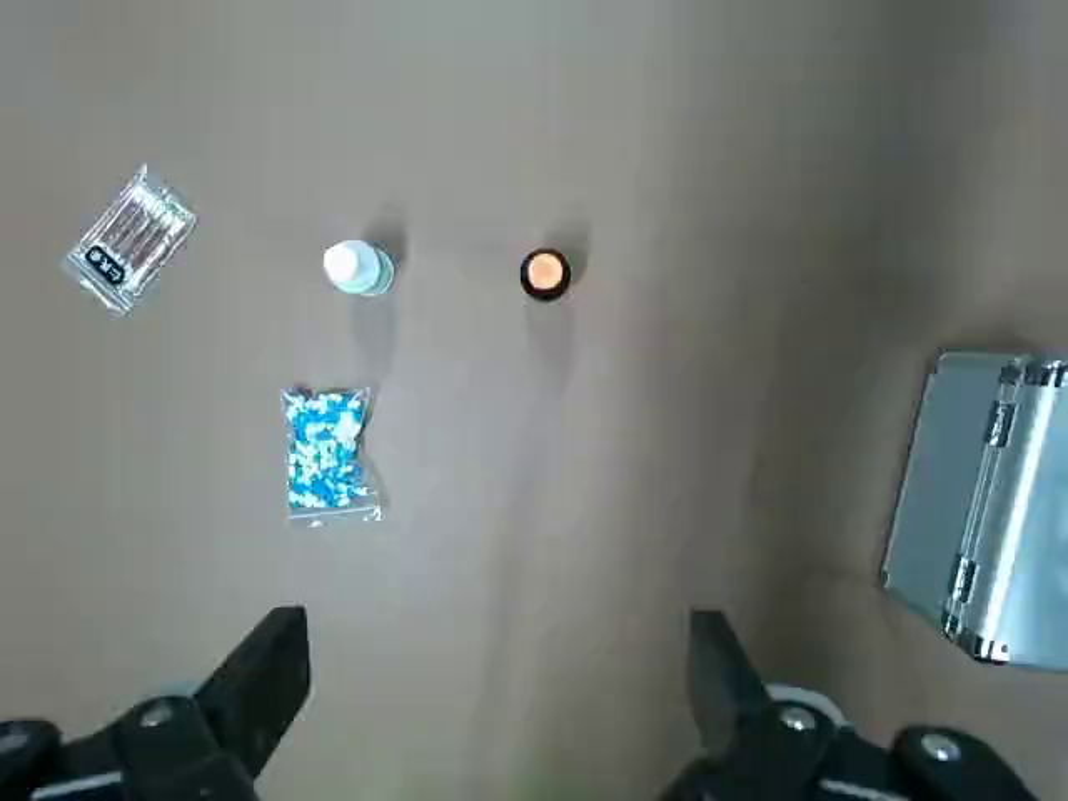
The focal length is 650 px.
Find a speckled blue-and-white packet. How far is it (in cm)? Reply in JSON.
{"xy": [327, 483], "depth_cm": 65.0}
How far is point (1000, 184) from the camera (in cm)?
61.6
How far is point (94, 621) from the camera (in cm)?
67.8
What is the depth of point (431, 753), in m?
0.693
